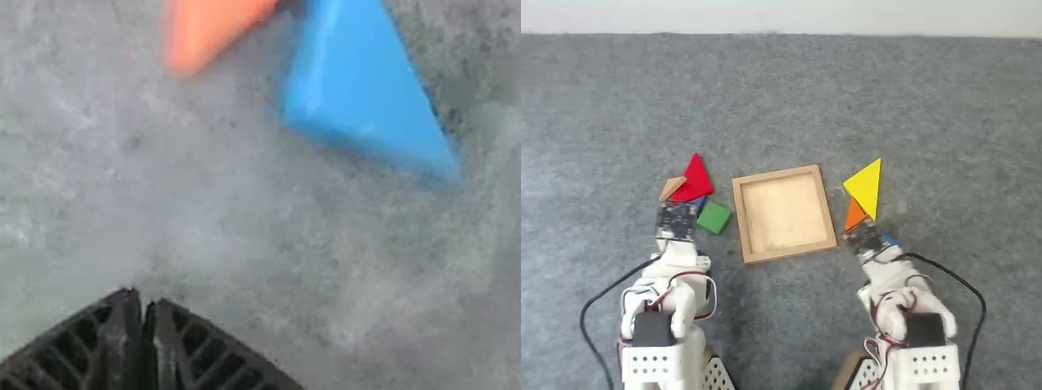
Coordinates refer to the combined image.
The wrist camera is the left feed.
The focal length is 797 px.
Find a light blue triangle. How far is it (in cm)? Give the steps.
Location: (349, 76)
Opposite edges: (283, 114), (408, 56)
Span in the image = √((408 - 283)² + (114 - 56)²) = 138 px
True span ≈ 2.4 cm
Distance from the camera = focal length · true span / span in the image = 797 · 2.4 / 138 = 13.9 cm
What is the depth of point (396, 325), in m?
0.143
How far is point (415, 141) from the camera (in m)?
0.135
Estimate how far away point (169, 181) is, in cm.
13.2
